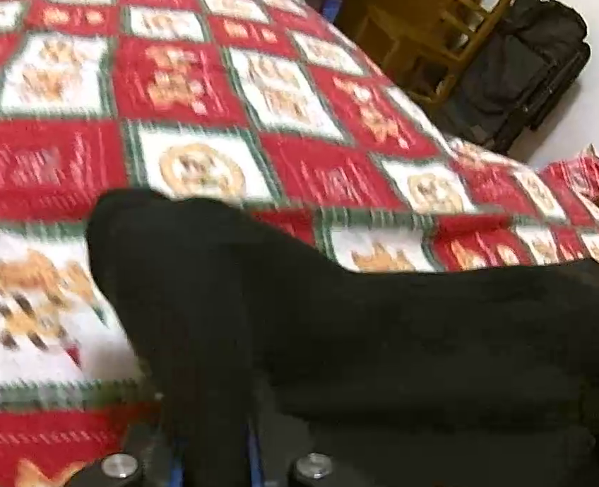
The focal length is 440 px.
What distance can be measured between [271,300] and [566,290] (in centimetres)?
12.9

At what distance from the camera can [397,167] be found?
357 millimetres

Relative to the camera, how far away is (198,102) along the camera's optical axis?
307mm

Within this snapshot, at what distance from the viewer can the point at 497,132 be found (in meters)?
1.653

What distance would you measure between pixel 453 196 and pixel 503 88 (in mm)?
1582

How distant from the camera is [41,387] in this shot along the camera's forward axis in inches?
5.49

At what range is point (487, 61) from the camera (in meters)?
1.688

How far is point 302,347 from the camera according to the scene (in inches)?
5.20

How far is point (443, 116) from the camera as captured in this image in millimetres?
1926

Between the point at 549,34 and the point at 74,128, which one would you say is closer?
the point at 74,128

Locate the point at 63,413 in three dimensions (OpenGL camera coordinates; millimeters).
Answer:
(-88, -65, -137)

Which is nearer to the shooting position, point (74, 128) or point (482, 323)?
point (482, 323)

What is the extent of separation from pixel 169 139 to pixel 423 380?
215 millimetres

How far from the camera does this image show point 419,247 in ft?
0.949

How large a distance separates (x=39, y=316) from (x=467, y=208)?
324mm

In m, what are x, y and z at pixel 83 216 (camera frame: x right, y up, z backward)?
(-0.109, 0.015, -0.200)

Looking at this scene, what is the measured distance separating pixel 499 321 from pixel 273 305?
8.5 centimetres

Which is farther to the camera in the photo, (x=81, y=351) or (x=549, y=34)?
(x=549, y=34)

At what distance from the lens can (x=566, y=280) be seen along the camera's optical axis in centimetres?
16.6

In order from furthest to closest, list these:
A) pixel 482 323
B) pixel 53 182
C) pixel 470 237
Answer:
pixel 470 237 → pixel 53 182 → pixel 482 323

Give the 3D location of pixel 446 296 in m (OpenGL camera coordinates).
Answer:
(0.054, -0.018, -0.152)

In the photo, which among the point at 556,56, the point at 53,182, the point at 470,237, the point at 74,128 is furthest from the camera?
the point at 556,56

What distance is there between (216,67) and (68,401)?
307 millimetres
